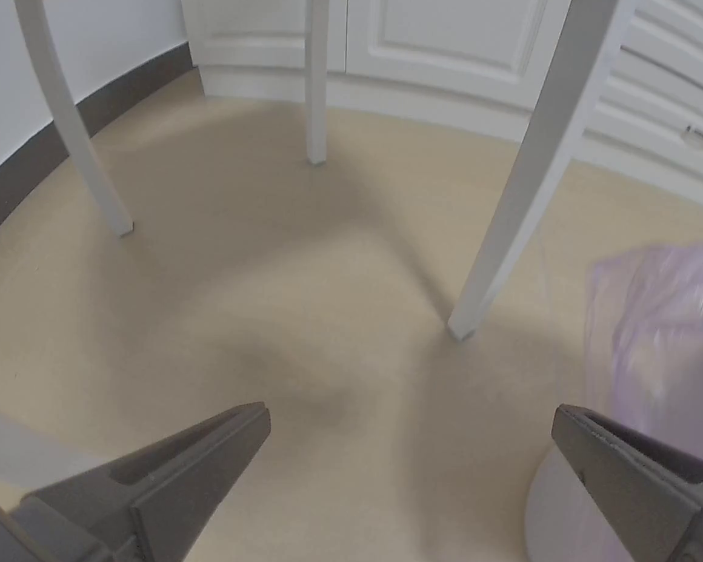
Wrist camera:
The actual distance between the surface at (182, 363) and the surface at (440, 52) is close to 63.8 cm.
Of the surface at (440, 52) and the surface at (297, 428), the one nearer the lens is the surface at (297, 428).
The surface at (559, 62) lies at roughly 11.5 cm from the camera.
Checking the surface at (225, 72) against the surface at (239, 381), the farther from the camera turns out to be the surface at (225, 72).
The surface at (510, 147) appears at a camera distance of 56.8 cm.
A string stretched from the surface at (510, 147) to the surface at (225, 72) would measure 68.6 cm.
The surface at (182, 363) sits 31.1 cm from the camera.
